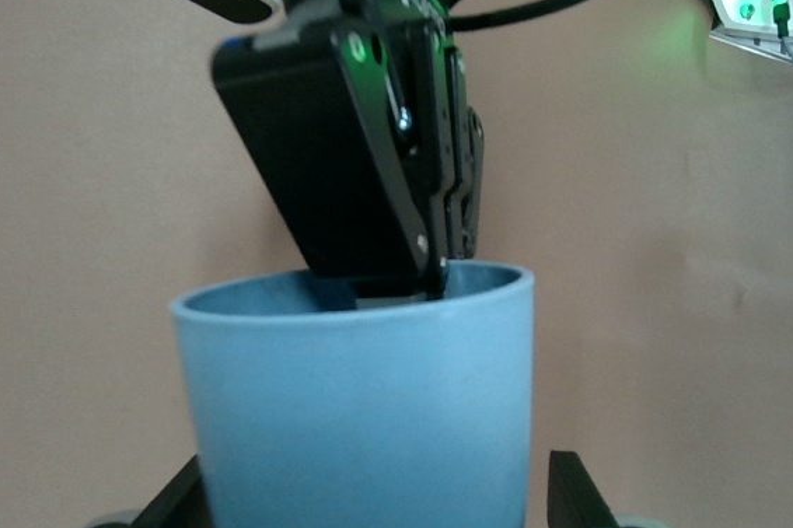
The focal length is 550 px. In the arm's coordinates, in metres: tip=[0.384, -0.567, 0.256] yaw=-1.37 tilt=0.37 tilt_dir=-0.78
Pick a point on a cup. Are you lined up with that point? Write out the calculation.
Cup: pixel (367, 454)
Where the gripper would land: (387, 483)
Error right in the image: about -0.018 m
Error up in the image: about 0.021 m
Image right, in the arm's axes = (cos(yaw), sin(yaw)) = (cos(-1.37), sin(-1.37)) = (0.199, -0.980)
Image up, in the arm's axes = (-sin(yaw), cos(yaw)) = (0.980, 0.199)
Move = error right * image right + error up * image up = -0.018 * (0.199, -0.980) + 0.021 * (0.980, 0.199) = (0.017, 0.022) m
Target = tip + move = (0.384, -0.567) + (0.017, 0.022) = (0.401, -0.545) m
Distance to move = sqrt(0.017^2 + 0.022^2) = 0.028 m
Lined up (within 0.02 m)? 0.028 >= 0.02, so no
